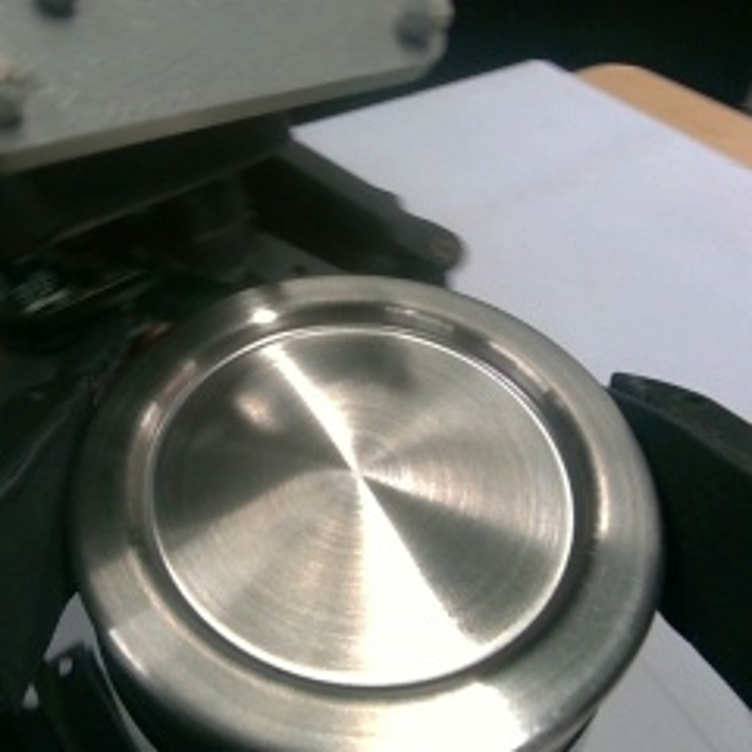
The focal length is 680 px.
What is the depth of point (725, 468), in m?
0.073
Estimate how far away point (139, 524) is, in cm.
7.5
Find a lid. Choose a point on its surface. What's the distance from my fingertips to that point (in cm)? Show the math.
Where the fingertips would meet: pixel (341, 415), depth ≈ 11.2 cm
Lid: pixel (365, 521), depth ≈ 7.6 cm
Ahead = object depth − fingertip depth = 7.6 − 11.2 = -3.6 cm
Right of the fingertips ≈ 0.0 cm
Down from the fingertips ≈ 1.0 cm
Total distance = √(ahead² + right² + down²) = √((-3.6)² + 0.0² + 1.0²) = 3.7 cm
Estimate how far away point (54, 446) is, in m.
0.077
